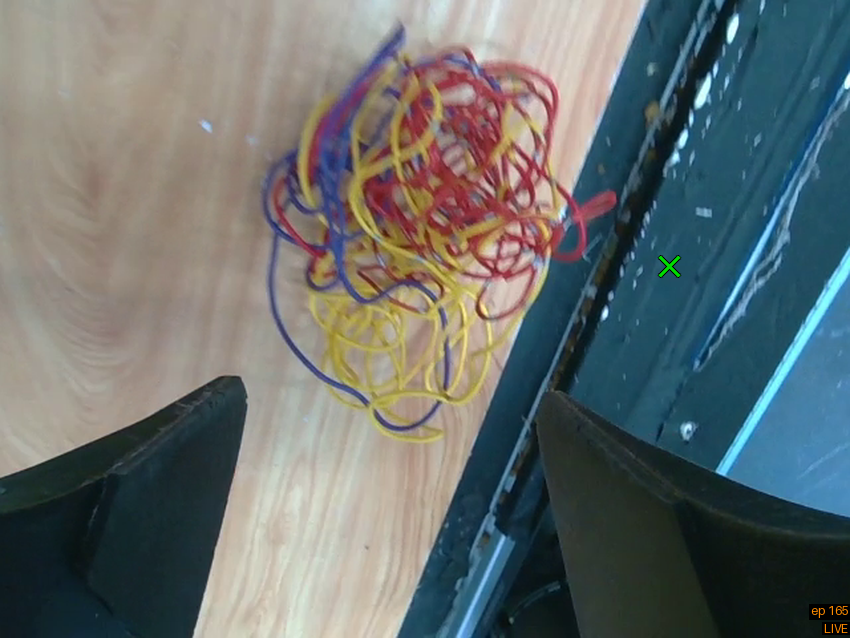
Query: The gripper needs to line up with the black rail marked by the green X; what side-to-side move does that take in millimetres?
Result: right: 124 mm
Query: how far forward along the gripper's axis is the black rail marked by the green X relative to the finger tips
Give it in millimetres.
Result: roughly 107 mm
